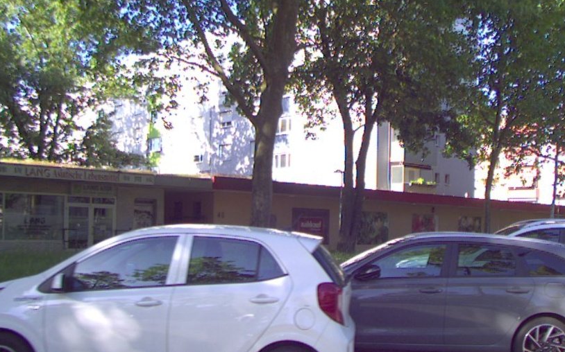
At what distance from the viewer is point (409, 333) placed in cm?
748

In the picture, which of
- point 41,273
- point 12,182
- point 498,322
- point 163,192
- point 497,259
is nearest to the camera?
point 41,273

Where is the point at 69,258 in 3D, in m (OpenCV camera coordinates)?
(-1.77, 0.67, 5.72)

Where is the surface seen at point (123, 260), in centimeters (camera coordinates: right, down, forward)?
(-165, 84, 709)

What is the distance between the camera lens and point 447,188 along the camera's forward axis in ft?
173

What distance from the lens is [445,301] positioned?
7.46 meters

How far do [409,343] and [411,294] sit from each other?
520mm

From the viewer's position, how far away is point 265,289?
5.45 m

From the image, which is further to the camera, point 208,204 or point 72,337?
point 208,204

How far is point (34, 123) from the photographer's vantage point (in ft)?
158

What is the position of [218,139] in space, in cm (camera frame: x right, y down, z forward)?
(-556, -299, 6081)

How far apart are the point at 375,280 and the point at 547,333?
1.94m

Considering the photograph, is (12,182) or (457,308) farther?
(12,182)

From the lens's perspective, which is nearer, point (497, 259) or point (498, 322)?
point (498, 322)

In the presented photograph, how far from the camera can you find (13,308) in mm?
5610

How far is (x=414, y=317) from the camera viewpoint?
24.5ft

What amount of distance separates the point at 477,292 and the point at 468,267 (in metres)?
0.29

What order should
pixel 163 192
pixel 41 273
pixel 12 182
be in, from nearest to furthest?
1. pixel 41 273
2. pixel 12 182
3. pixel 163 192

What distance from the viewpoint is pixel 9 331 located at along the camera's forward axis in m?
5.56

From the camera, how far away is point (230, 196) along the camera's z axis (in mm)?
35609

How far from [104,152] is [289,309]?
44.6 m

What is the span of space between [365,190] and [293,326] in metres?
34.6

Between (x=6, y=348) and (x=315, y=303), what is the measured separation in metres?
2.60
